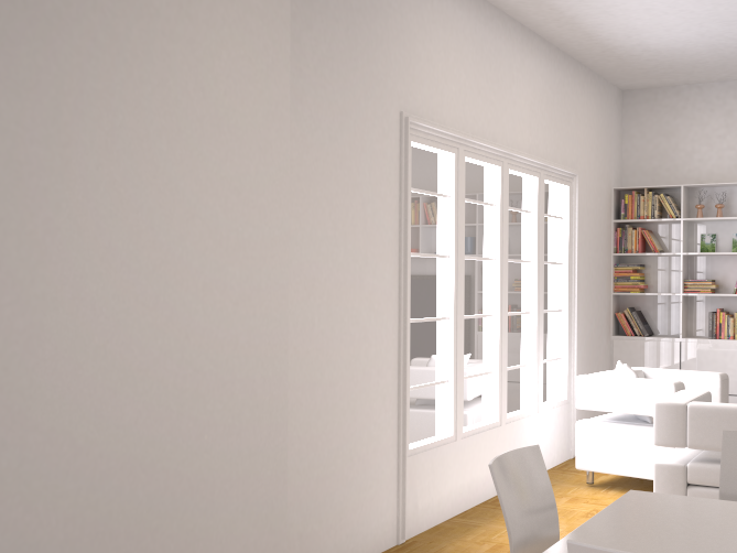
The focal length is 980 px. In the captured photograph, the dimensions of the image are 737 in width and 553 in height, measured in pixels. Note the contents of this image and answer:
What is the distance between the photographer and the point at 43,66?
3132 mm

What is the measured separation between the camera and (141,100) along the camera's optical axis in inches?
139

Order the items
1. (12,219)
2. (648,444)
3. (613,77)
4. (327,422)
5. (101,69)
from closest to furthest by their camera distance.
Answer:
(12,219) < (101,69) < (327,422) < (648,444) < (613,77)

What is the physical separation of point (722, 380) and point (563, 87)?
8.99 ft

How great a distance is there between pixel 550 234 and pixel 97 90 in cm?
545

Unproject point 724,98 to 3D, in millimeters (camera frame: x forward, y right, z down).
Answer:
(9523, 3446, -1722)

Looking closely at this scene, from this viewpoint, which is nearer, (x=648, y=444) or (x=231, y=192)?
(x=231, y=192)

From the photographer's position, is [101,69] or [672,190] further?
[672,190]

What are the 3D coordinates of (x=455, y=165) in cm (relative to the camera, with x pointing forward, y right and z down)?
(640, 57, -72)

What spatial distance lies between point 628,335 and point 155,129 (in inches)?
275

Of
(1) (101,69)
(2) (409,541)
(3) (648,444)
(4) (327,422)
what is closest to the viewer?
(1) (101,69)

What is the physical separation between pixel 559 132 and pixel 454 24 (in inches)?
85.9

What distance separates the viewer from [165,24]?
365 cm

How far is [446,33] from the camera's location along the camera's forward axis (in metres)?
6.26

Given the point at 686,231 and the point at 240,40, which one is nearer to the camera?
the point at 240,40

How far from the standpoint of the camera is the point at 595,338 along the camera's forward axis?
9191 millimetres

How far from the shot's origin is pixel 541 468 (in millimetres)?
3633

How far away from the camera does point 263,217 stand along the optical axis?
420 cm

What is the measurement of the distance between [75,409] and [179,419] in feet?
1.76

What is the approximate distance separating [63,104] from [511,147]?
180 inches

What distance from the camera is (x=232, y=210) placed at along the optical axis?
13.1 ft

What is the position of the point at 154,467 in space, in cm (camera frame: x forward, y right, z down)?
(359, -79, 71)

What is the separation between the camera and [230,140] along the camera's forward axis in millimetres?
3992
